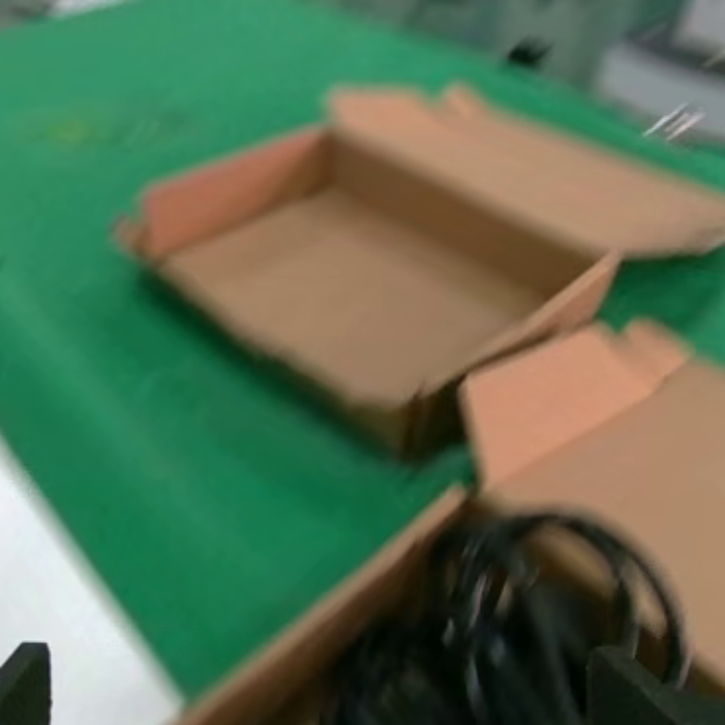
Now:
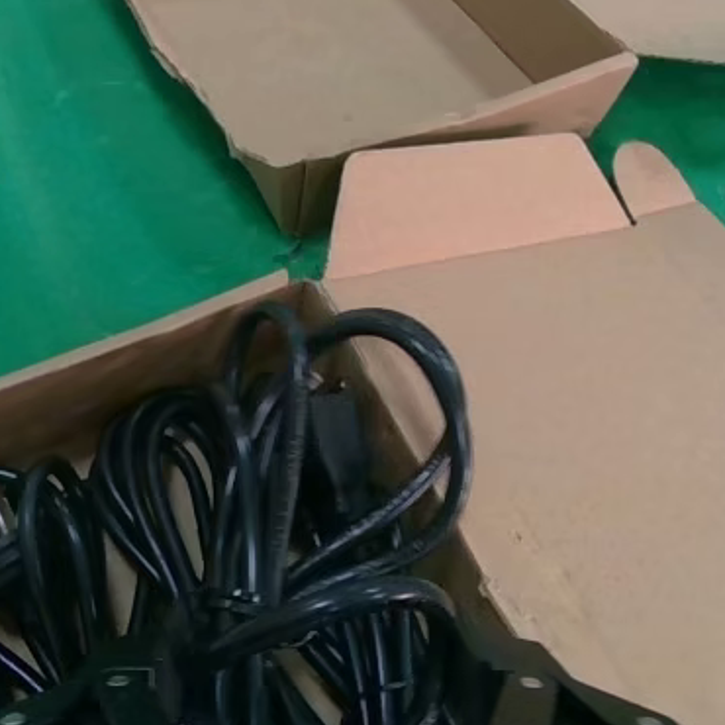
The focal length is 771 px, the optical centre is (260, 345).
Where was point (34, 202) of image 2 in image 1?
[168, 485]
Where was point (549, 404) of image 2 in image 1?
[709, 544]
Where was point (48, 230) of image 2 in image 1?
[192, 507]
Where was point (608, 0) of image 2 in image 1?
[563, 220]
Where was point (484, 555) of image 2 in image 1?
out of view
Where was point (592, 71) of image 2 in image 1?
[592, 275]
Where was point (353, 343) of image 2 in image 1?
[543, 535]
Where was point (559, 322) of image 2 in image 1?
[671, 476]
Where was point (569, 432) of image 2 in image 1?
out of view
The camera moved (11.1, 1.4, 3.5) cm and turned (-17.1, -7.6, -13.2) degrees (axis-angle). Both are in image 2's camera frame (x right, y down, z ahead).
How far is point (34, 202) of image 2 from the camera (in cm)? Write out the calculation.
Same point in image 1: (168, 485)
Lens distortion: small
Corrected for the turn = (168, 485) rotated by (17.1, 7.6, 13.2) degrees = (268, 242)
Parallax in x = 268 - 34 = 234 px
Pixels from centre = 268 - 260 = 8 px
Depth = (focal length * move right - pixels from centre * move ahead) / parallax = (771 * 11.1 - 8 * 3.5) / 234 = (8558.1 - 28) / 234 = 8530.1 / 234 = 36.5 cm
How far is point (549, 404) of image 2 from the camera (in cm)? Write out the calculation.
Same point in image 1: (709, 544)
Lens distortion: small
Corrected for the turn = (709, 544) rotated by (17.1, 7.6, 13.2) degrees = (794, 430)
Parallax in x = 794 - 549 = 245 px
Pixels from centre = 794 - 260 = 534 px
Depth = (focal length * move right - pixels from centre * move ahead) / parallax = (771 * 11.1 - 534 * 3.5) / 245 = (8558.1 - 1869) / 245 = 6689.1 / 245 = 27.3 cm
